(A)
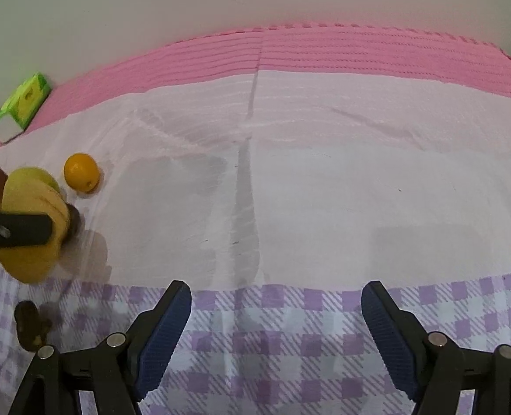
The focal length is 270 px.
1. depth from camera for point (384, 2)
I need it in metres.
0.292 metres.
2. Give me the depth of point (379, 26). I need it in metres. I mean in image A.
0.323 metres.
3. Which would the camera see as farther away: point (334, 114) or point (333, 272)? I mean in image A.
Point (334, 114).
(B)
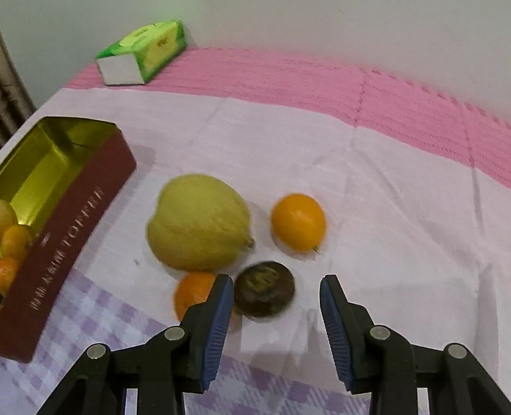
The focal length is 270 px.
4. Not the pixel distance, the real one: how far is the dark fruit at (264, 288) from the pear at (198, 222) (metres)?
0.053 metres.
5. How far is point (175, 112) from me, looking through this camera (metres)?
0.295 metres.
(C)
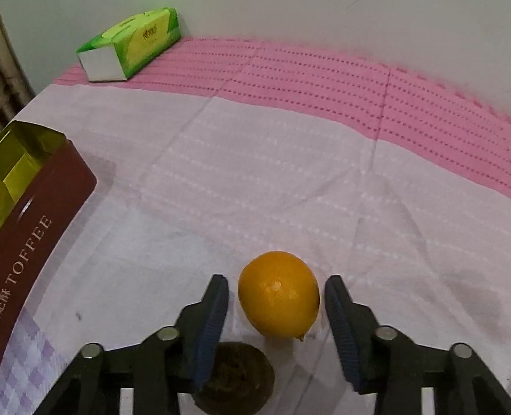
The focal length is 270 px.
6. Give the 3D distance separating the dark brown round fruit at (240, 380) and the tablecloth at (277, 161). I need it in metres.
0.139 metres.
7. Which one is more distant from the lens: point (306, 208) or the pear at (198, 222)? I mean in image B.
Point (306, 208).
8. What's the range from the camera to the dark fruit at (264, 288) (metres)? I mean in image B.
0.151 metres.
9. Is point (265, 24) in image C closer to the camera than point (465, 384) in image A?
No.
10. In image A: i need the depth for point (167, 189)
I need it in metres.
0.209 metres.
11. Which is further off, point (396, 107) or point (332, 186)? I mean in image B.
Point (396, 107).
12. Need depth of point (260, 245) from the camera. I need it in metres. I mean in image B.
0.191 metres.
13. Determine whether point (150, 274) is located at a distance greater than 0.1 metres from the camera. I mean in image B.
Yes.
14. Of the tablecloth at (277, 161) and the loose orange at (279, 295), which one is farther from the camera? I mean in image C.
The tablecloth.
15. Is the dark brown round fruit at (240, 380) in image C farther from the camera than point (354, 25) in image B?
No.
